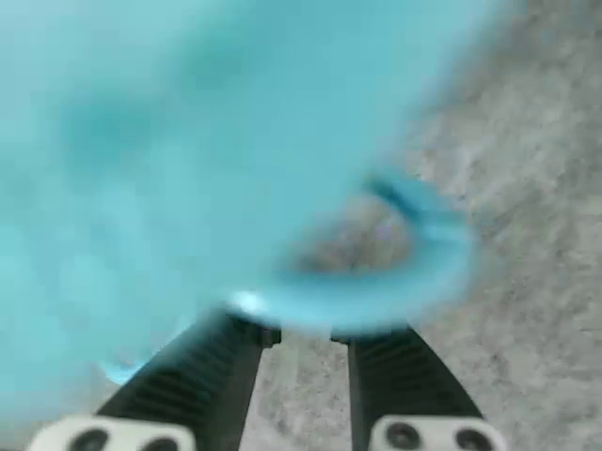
Prompt: How far is the spot at pixel (334, 233) from where the picture was taken? Answer in a sentence.
Response: The camera is separated from the spot at pixel (334, 233) by 4.7 inches.

Prompt: The spot at pixel (177, 118) or the spot at pixel (497, 377), which one's closer? Answer in a sentence.
Response: Of the spot at pixel (497, 377) and the spot at pixel (177, 118), the lower depth value goes to the spot at pixel (177, 118).

Prompt: what depth is the spot at pixel (489, 277) at
Answer in a sentence.
Response: The camera depth at the spot at pixel (489, 277) is 5.0 inches.

Prompt: Could you work out the distance between the spot at pixel (469, 399) and the spot at pixel (576, 59)? Answer in a sentence.
Response: Going straight from the spot at pixel (469, 399) to the spot at pixel (576, 59) covers 3.1 inches.

